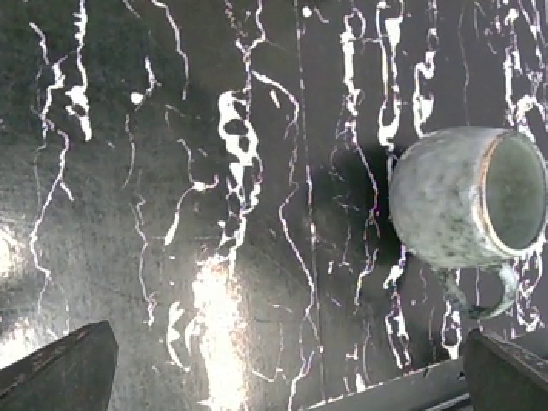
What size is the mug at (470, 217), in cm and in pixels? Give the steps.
True size ≈ 13.1 cm
Opposite edges: (470, 128), (470, 316)
Size in pixels = 316 − 128 = 188 px
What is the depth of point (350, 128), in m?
0.410
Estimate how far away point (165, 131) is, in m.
0.327
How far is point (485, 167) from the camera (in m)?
0.359
